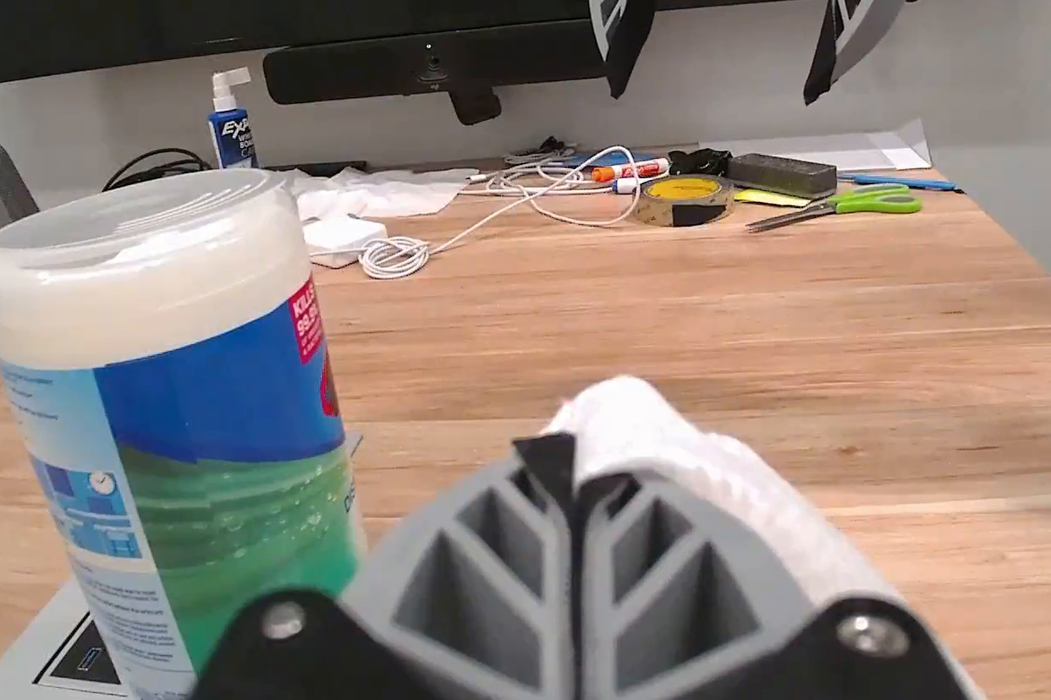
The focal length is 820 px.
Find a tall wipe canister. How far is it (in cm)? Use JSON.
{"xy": [151, 321], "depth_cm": 22.8}
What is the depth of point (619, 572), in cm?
9.3
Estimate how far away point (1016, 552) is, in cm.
37.0
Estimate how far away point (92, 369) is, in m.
0.23
